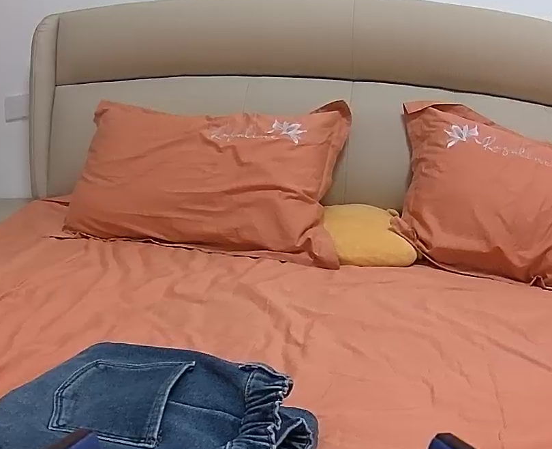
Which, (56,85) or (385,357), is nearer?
(385,357)

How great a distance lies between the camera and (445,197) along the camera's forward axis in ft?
3.664

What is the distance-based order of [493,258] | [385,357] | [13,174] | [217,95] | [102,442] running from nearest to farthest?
1. [102,442]
2. [385,357]
3. [493,258]
4. [217,95]
5. [13,174]

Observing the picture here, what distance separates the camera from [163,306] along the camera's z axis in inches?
33.89

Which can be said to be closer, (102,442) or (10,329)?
(102,442)

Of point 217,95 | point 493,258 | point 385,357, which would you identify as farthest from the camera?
point 217,95

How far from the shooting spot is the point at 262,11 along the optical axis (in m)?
1.327

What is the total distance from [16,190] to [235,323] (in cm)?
131.1

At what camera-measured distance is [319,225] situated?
1.138 m

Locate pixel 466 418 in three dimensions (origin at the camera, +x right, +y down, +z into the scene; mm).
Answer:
(246, 240, 583)

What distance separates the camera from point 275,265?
3.512 ft

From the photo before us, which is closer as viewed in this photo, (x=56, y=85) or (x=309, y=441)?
(x=309, y=441)

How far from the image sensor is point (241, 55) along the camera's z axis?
1.363 metres

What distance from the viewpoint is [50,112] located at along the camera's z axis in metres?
1.507

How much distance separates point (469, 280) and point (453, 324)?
22.7 cm

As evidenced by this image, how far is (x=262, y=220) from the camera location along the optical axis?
1.115 meters

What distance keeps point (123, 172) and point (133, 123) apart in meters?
0.164

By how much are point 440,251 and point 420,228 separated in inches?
2.83

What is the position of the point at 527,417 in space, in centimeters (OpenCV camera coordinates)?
(33.7, 24.4, 58.0)

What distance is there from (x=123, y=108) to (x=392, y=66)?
2.436ft

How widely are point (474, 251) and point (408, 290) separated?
0.720 ft

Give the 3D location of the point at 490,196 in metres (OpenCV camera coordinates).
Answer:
(0.480, -0.077, 1.078)

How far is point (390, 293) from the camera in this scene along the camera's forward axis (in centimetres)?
94.8
